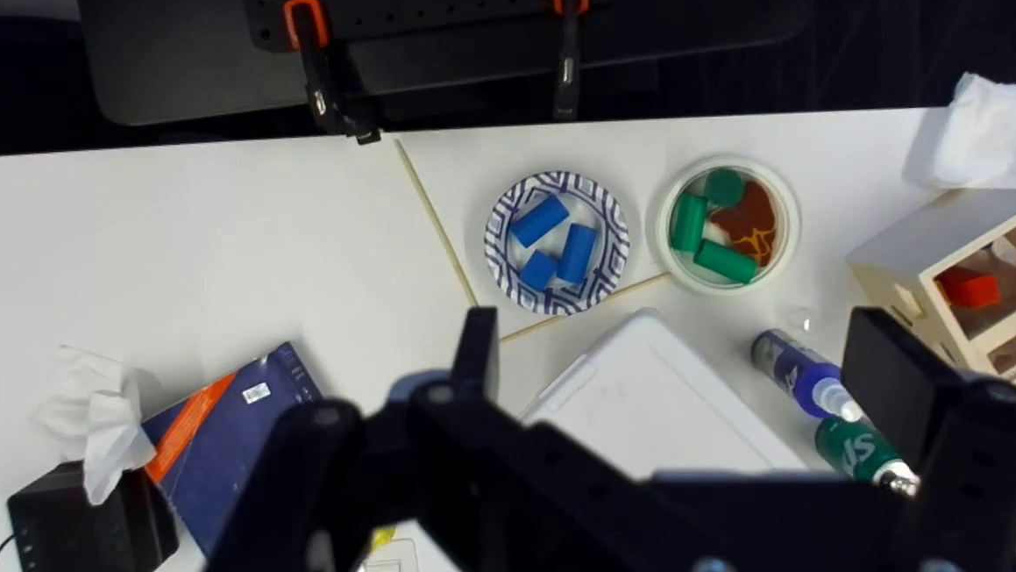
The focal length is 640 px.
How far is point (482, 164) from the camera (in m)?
0.697
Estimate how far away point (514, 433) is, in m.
0.097
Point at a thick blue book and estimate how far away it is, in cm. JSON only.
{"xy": [211, 432], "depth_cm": 67.5}
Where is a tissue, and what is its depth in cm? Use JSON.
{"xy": [86, 412], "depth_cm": 71.6}
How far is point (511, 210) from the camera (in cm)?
69.4
